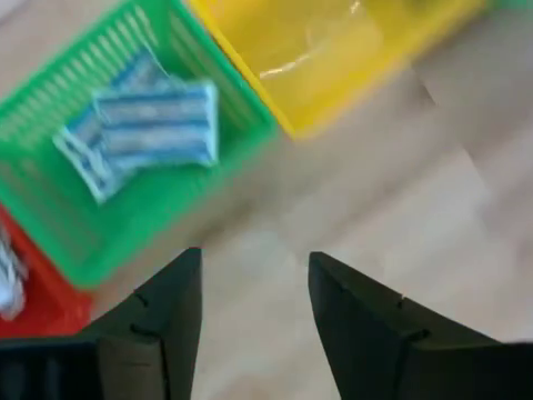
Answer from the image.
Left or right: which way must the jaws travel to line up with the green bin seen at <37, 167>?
left
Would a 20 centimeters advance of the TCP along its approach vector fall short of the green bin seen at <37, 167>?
no
